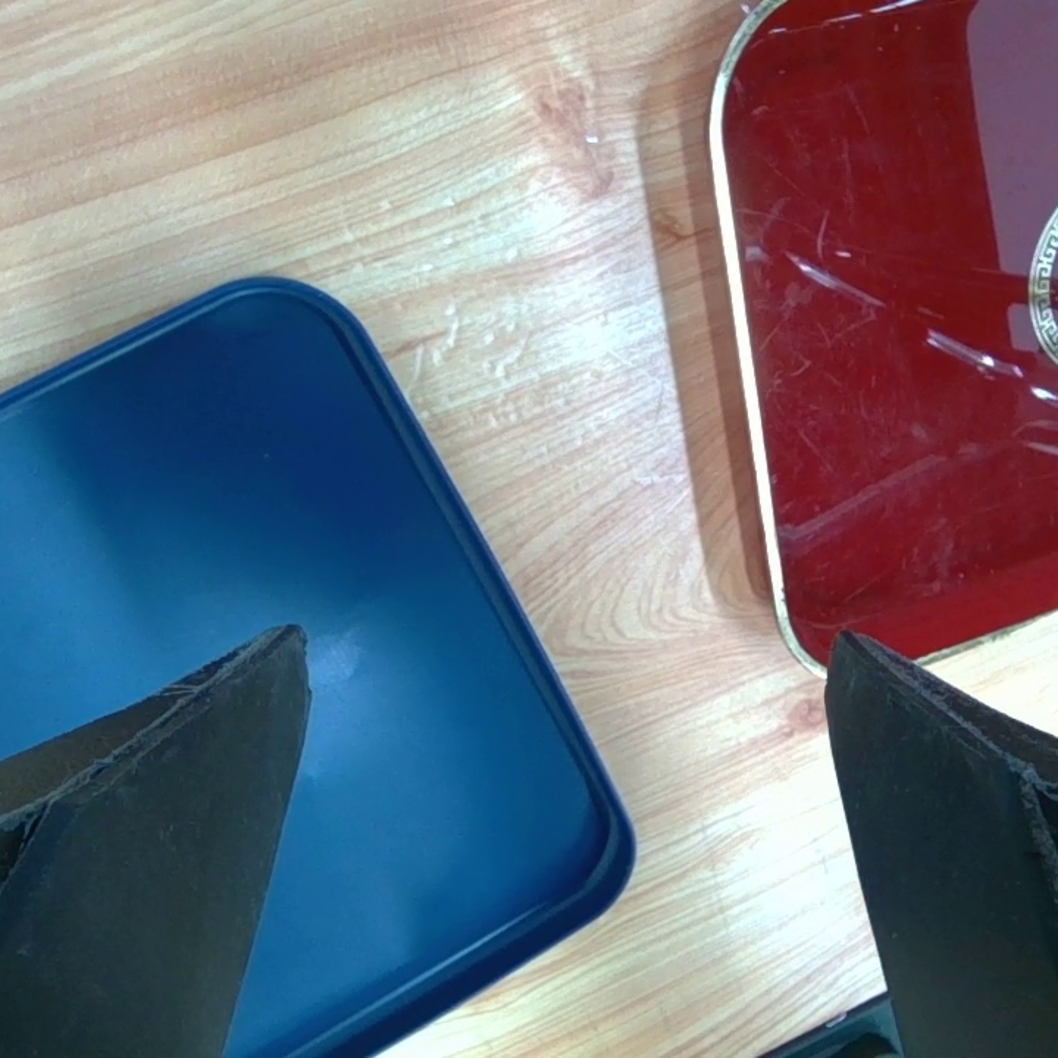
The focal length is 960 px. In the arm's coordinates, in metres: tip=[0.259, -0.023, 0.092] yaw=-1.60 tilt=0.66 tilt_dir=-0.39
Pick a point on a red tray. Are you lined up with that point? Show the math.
Red tray: pixel (898, 441)
Spot straight below the gripper: (473, 529)
Gap right in the image ≈ 0.116 m
Gap up in the image ≈ 0.017 m
Image right, in the arm's axes = (cos(yaw), sin(yaw)) = (cos(-1.60), sin(-1.60)) = (-0.029, -1.000)
Image up, in the arm's axes = (-sin(yaw), cos(yaw)) = (1.000, -0.029)
Move = gap right × image right + gap up × image up = 0.116 × (-0.029, -1.000) + 0.017 × (1.000, -0.029) = (0.014, -0.116) m
Target = tip + move = (0.259, -0.023) + (0.014, -0.116) = (0.273, -0.139) m
Distance to move = √(0.014² + (-0.116)²) = 0.117 m
Lined up (within 0.02 m)? 0.117 ≥ 0.02, so no
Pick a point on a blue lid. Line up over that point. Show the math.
Blue lid: pixel (59, 639)
Spot straight below the gripper: (473, 529)
Gap right in the image ≈ -0.092 m
Gap up in the image ≈ -0.021 m
Image right, in the arm's axes = (cos(yaw), sin(yaw)) = (cos(-1.60), sin(-1.60)) = (-0.029, -1.000)
Image up, in the arm's axes = (-sin(yaw), cos(yaw)) = (1.000, -0.029)
Move = gap right × image right + gap up × image up = -0.092 × (-0.029, -1.000) + (-0.021) × (1.000, -0.029) = (-0.018, 0.093) m
Target = tip + move = (0.259, -0.023) + (-0.018, 0.093) = (0.241, 0.070) m
Distance to move = √((-0.018)² + 0.093²) = 0.095 m
Lined up before moving (within 0.02 m)? 0.095 ≥ 0.02, so no
